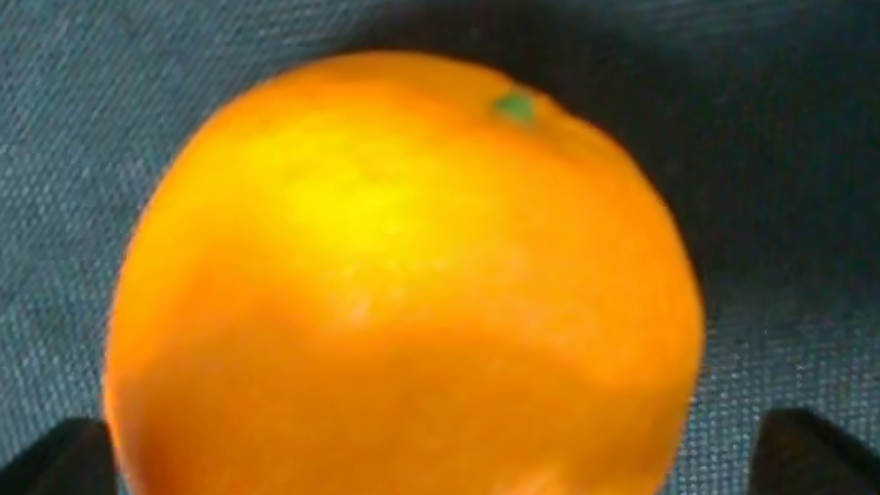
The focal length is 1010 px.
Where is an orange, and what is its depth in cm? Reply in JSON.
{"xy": [404, 357], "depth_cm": 11.3}
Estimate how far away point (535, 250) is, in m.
0.12
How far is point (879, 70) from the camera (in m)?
0.16
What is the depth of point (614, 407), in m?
0.12
